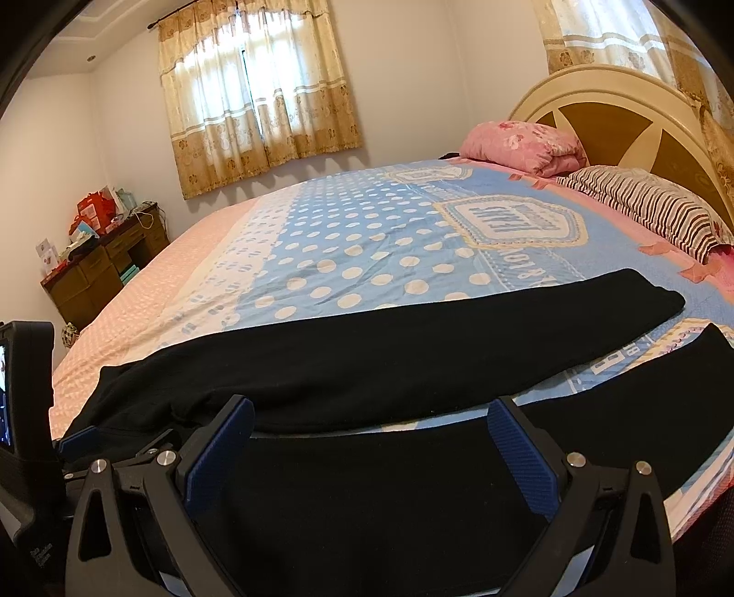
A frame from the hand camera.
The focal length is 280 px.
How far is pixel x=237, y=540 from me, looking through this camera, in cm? 13.7
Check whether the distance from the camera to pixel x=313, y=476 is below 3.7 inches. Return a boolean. False
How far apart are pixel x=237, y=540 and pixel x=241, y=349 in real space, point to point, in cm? 22.1
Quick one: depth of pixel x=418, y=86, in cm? 161.2
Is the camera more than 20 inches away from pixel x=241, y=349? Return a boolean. False
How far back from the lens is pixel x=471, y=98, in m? 1.610
